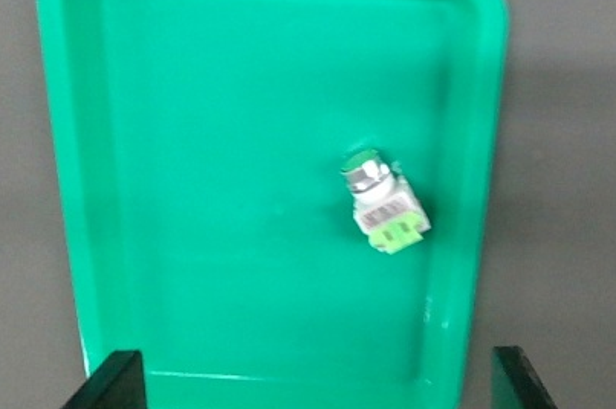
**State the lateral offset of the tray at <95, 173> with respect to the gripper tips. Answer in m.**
0.156 m left or so.

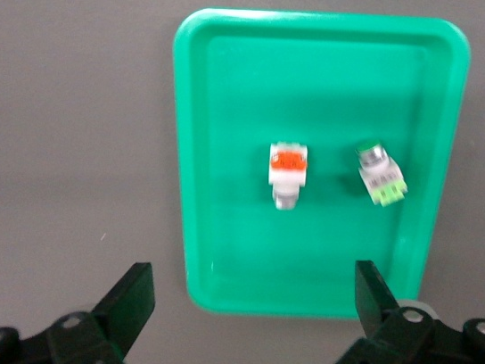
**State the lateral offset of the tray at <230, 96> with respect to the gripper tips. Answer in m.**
0.037 m left or so.

